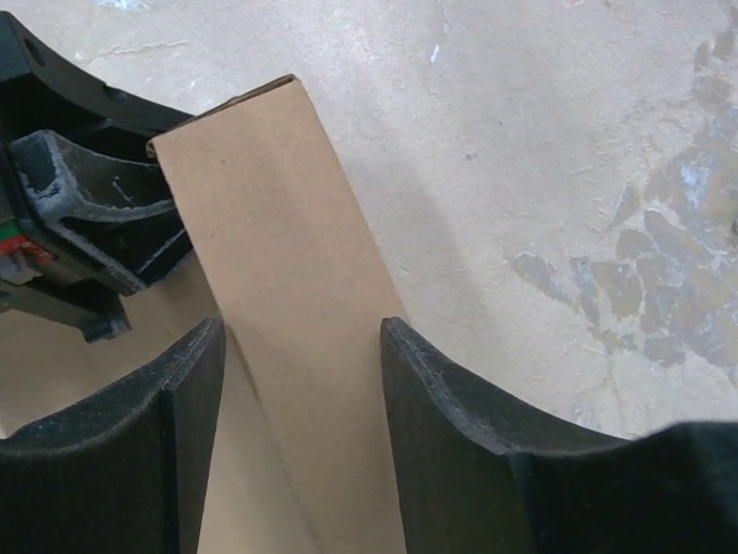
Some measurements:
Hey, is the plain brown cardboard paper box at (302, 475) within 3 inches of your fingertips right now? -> yes
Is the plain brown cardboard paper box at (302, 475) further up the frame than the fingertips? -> no
